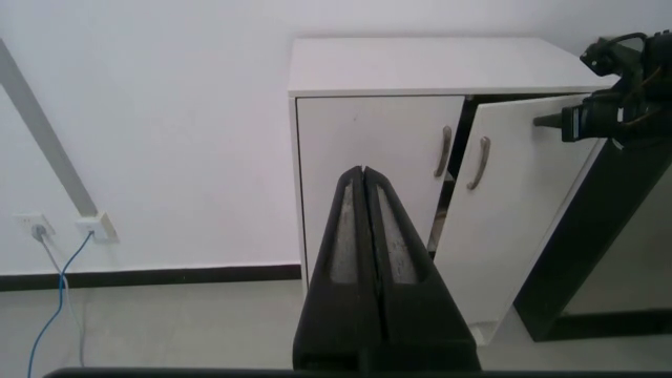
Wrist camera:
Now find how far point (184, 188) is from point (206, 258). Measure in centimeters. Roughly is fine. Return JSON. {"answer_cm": 22}
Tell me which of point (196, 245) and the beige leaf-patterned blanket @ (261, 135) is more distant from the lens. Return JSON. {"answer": null}
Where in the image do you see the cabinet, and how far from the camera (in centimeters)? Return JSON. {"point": [441, 64], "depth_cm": 47}
